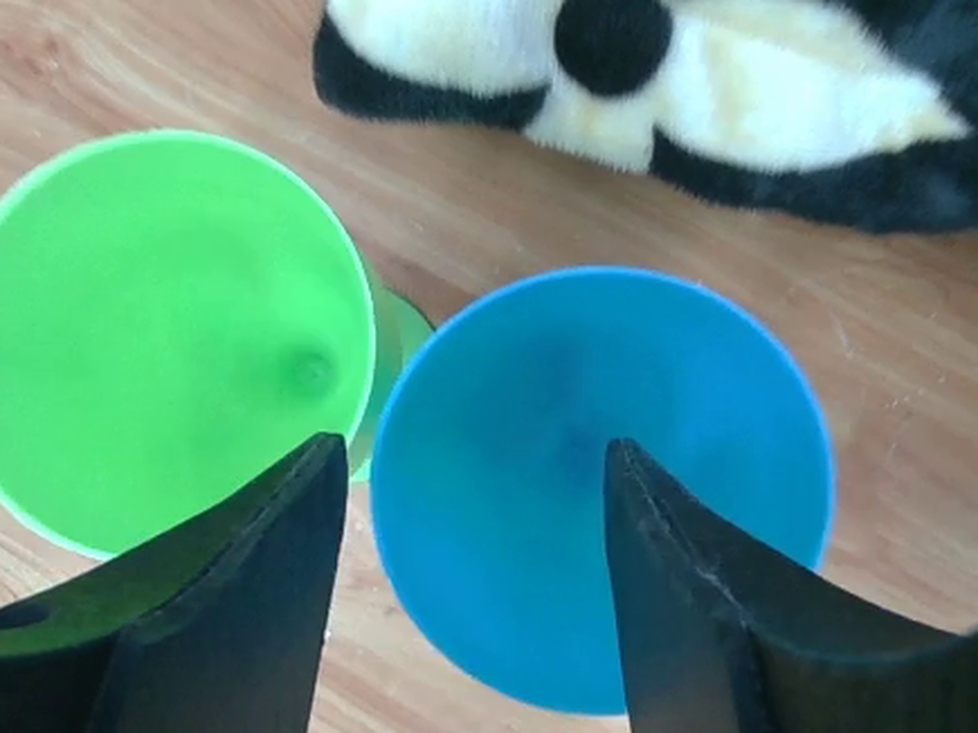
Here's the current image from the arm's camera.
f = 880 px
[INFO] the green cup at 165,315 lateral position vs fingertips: left by 0.08 m
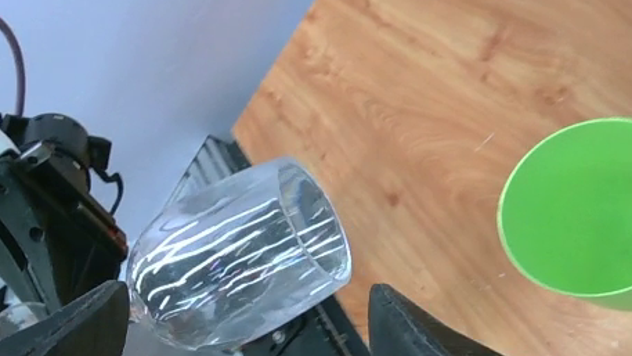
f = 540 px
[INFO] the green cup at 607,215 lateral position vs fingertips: right by 0.19 m
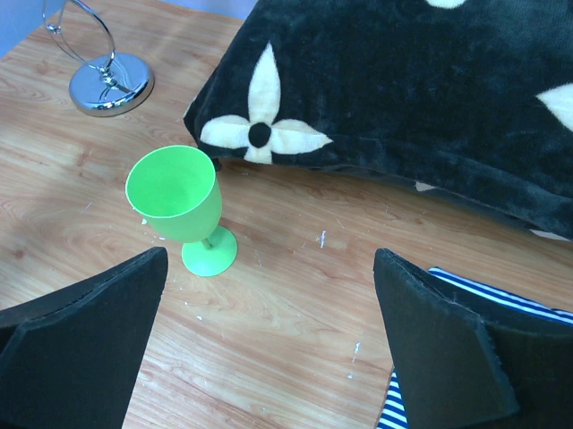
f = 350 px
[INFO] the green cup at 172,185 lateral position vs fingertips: left by 0.11 m
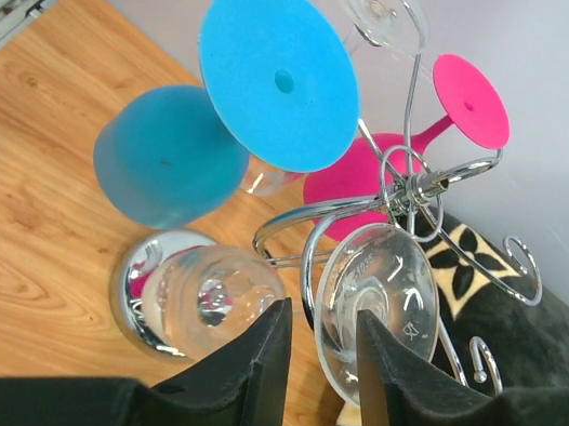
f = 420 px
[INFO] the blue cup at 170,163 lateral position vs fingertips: left by 0.08 m
